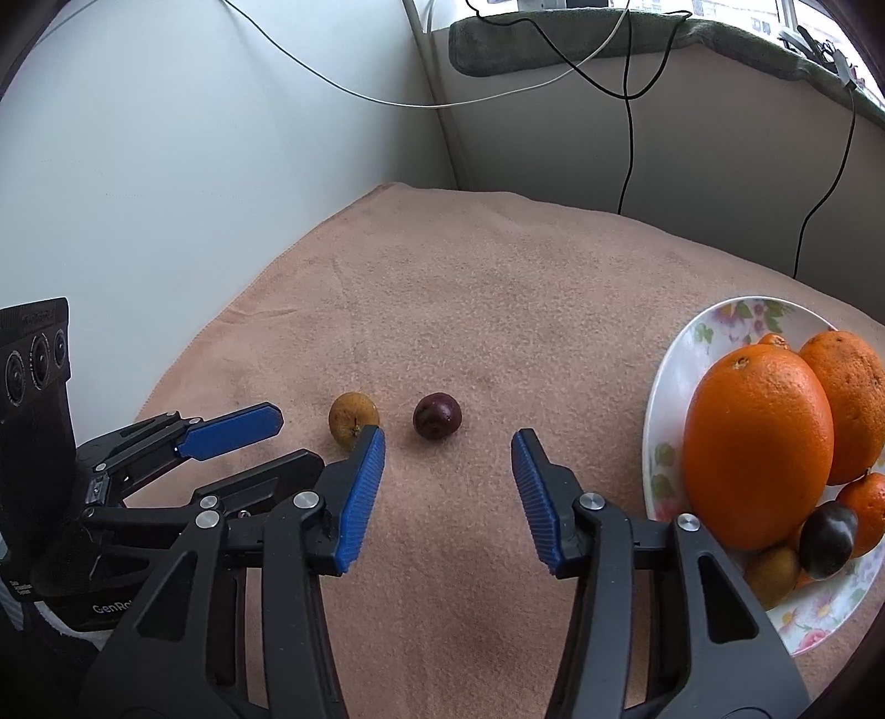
If the floral plate at pixel (663,382) must leave the photo by the nearest side, which way does it travel, left or right? right
Poking the floral plate at pixel (663,382) so it moves toward the image's vertical centre line: right or left side? right
